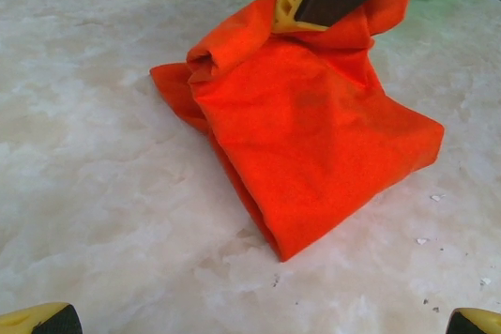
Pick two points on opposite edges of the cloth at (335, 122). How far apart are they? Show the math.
Actual span ≈ 15.9 cm
Endpoints: (254, 1), (382, 191)
Apparent span = √((382 − 254)² + (191 − 1)²) = 229 px
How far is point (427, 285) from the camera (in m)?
0.272
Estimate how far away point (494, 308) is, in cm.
26.8
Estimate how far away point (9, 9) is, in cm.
39.8
